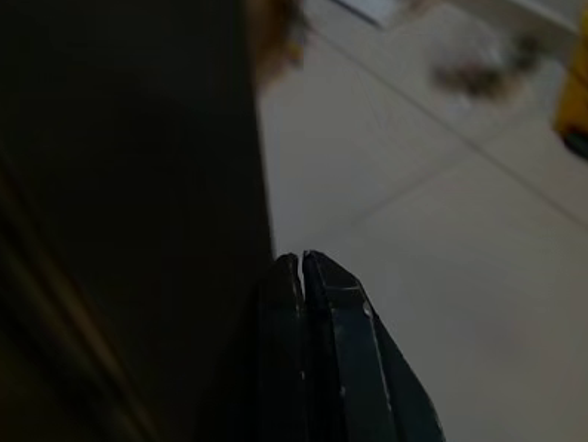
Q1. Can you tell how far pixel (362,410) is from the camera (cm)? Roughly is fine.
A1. ~7cm

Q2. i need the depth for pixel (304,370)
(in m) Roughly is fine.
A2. ~0.08m

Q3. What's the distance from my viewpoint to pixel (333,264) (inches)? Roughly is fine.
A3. ~4in

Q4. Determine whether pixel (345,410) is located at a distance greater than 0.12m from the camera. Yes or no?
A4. no

